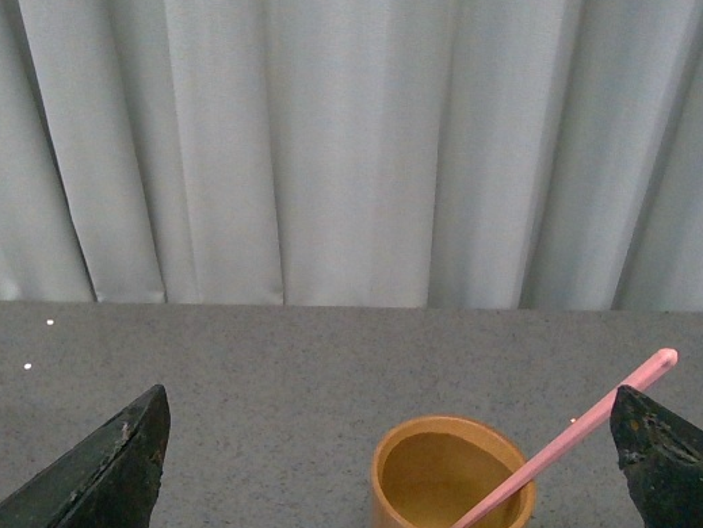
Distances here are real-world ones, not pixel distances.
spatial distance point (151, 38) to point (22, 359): 13.6 in
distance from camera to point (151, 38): 20.2 in
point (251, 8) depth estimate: 19.1 in
